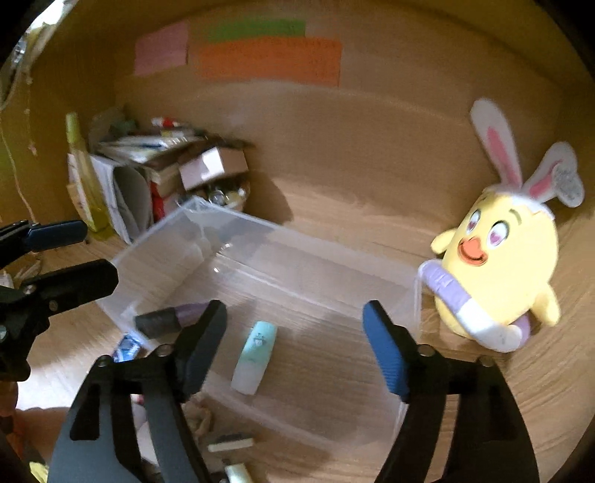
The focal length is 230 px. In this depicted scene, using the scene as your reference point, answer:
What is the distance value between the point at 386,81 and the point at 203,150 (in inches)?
9.69

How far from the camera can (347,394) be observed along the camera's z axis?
0.171 metres

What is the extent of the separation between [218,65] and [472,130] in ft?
1.165

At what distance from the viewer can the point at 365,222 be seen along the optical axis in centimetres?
32.8

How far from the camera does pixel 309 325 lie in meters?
0.227

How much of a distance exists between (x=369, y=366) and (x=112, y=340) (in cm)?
27.3

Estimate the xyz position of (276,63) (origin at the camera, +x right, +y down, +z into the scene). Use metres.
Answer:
(-0.022, -0.237, 0.226)

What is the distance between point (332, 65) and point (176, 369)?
0.312 meters

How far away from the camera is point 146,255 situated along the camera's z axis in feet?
0.652

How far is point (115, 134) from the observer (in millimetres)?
304

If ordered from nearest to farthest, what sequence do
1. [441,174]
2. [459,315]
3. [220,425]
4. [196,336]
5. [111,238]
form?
[196,336], [220,425], [459,315], [441,174], [111,238]

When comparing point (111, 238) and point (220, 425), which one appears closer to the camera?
point (220, 425)

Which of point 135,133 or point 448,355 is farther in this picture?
point 135,133

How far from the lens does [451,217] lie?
0.270 metres

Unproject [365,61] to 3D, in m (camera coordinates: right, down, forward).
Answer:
(0.084, -0.218, 0.195)

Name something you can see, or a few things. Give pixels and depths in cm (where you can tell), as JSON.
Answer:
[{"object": "clear plastic bin", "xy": [409, 294]}, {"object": "dark purple-capped bottle", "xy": [167, 320], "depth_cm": 18.0}]

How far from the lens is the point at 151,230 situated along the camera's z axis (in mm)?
200

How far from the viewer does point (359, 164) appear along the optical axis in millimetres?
281
